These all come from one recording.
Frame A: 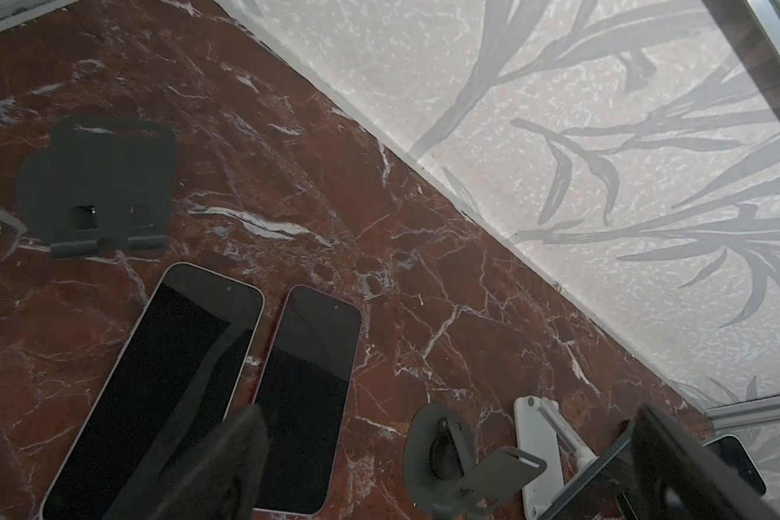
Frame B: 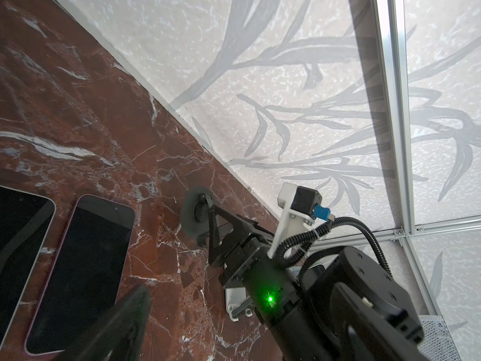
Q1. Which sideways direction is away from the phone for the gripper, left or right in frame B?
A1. Right.

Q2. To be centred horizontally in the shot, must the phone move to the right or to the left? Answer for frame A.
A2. Right.

